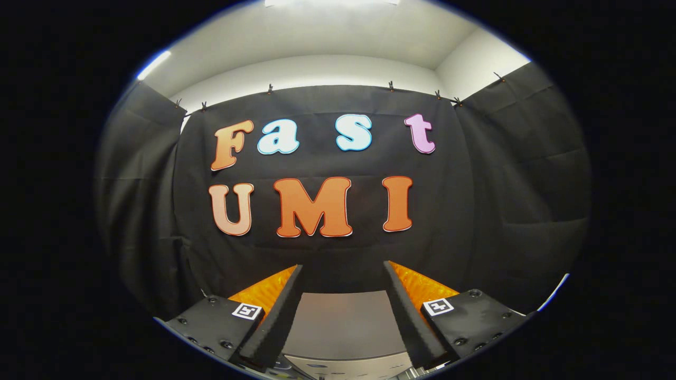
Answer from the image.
Compute the depth of the spot at pixel 451,257 in camera coordinates.
approx. 81.7 centimeters

Checking: how far is the spot at pixel 338,113 from the spot at pixel 480,205?
approx. 110.1 centimeters

what depth is the spot at pixel 480,205 at
approx. 82.3 centimeters

